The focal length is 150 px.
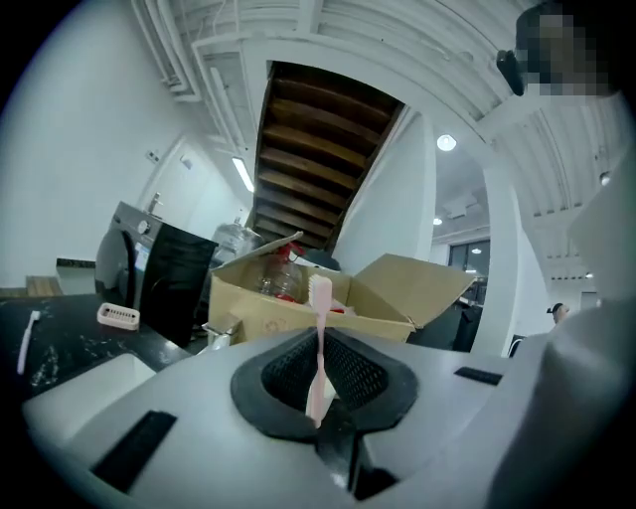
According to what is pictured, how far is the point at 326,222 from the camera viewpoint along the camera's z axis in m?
2.05

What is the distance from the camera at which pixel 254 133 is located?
1680 millimetres

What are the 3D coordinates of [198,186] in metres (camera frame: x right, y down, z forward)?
(-2.183, -1.222, 2.148)

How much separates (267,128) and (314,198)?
3.175 ft

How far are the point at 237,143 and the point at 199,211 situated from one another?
149.2cm

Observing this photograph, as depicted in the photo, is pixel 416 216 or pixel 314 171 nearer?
pixel 416 216

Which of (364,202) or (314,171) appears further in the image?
(364,202)

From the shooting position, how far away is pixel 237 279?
53.1cm

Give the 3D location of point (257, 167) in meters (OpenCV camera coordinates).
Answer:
(-0.731, -1.035, 1.580)

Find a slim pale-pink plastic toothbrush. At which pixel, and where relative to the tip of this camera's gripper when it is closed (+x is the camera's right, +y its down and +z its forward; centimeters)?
(320, 339), offset (-0.7, 1.0, -0.8)

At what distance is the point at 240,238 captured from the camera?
4.576 feet

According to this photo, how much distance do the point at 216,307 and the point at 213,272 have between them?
3.34 inches

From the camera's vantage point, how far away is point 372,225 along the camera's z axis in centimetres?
128.8

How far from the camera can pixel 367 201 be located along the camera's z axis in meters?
1.65

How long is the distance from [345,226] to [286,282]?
72.44 inches

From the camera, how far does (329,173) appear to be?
1.58 m

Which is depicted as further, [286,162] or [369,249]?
[286,162]

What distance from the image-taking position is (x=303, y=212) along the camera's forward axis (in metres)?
1.97
